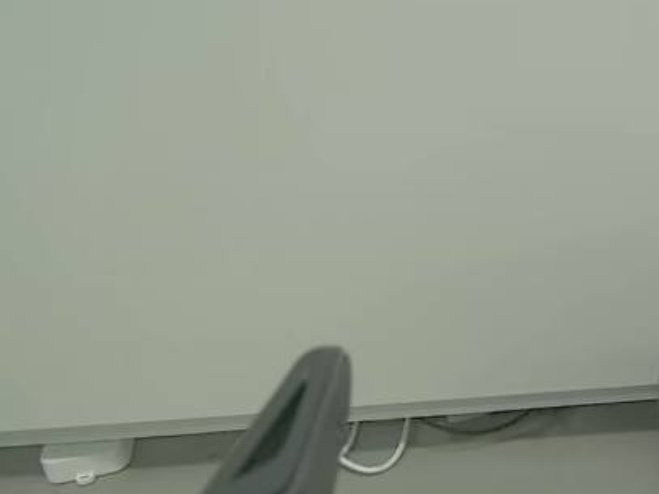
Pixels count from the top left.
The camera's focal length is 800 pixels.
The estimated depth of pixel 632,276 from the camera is 74.2 cm.
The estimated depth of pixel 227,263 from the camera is 80.8 cm.
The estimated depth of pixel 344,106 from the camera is 71.8 cm.
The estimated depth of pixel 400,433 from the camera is 92.7 cm.
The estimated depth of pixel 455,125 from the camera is 70.7 cm.
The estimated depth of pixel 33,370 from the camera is 90.3 cm.
